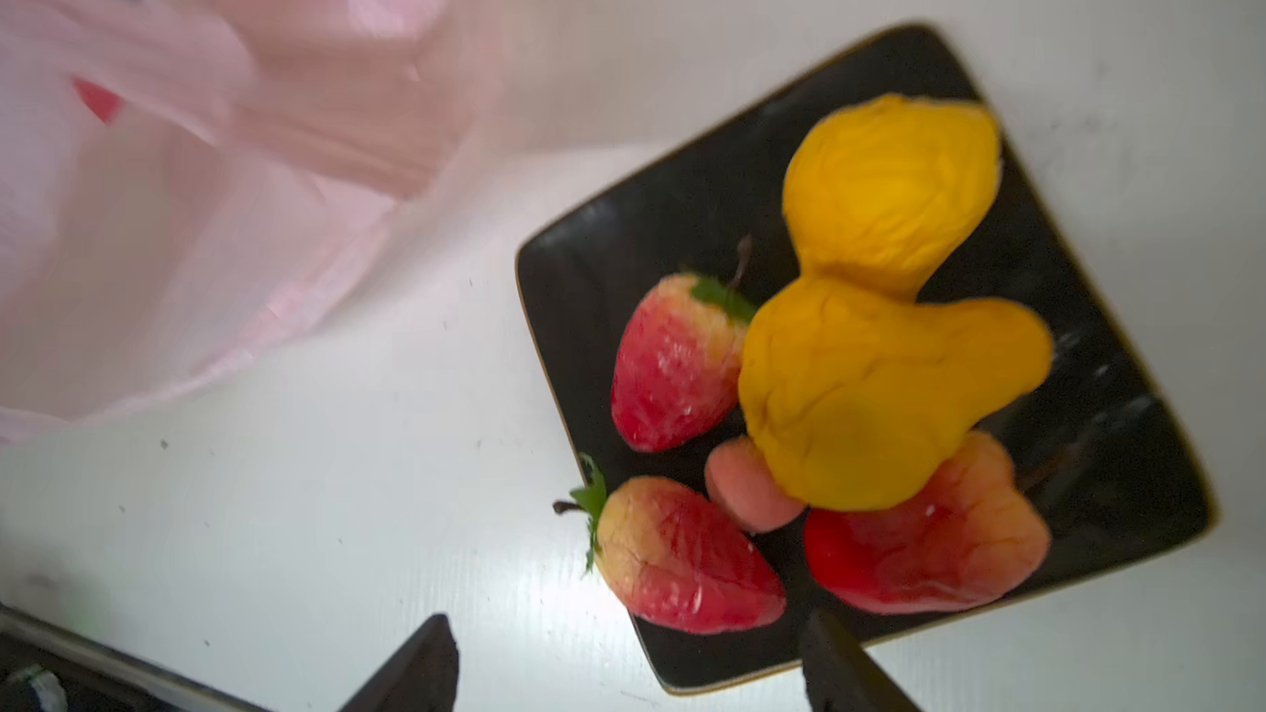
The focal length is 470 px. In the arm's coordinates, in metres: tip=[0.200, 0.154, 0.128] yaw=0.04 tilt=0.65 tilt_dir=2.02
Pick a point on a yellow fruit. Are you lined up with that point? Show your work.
Yellow fruit: at (893, 176)
Spot straight below the gripper: (680, 559)
Offset right in the picture ≈ 0.068 m
Offset up in the picture ≈ 0.108 m
Picture right, in the arm's axes = (cos(yaw), sin(yaw)) = (cos(0.04), sin(0.04)) = (0.999, 0.040)
Picture up, in the arm's axes = (-sin(yaw), cos(yaw)) = (-0.040, 0.999)
Move = offset right × picture right + offset up × picture up = 0.068 × (0.999, 0.040) + 0.108 × (-0.040, 0.999) = (0.064, 0.111) m
Goal = tip + move = (0.200, 0.154) + (0.064, 0.111) = (0.264, 0.265) m
Distance to move = √(0.064² + 0.111²) = 0.128 m
Lined up (within 0.02 m)? 0.128 ≥ 0.02, so no
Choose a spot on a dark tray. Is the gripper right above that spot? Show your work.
Dark tray: at (1091, 435)
Spot straight below the gripper: (680, 559)
Offset right in the picture ≈ 0.137 m
Offset up in the picture ≈ 0.038 m
Picture right, in the arm's axes = (cos(yaw), sin(yaw)) = (cos(0.04), sin(0.04)) = (0.999, 0.040)
Picture up, in the arm's axes = (-sin(yaw), cos(yaw)) = (-0.040, 0.999)
Move = offset right × picture right + offset up × picture up = 0.137 × (0.999, 0.040) + 0.038 × (-0.040, 0.999) = (0.135, 0.043) m
Goal = tip + move = (0.200, 0.154) + (0.135, 0.043) = (0.335, 0.197) m
Distance to move = √(0.135² + 0.043²) = 0.142 m
Lined up (within 0.02 m)? 0.142 ≥ 0.02, so no
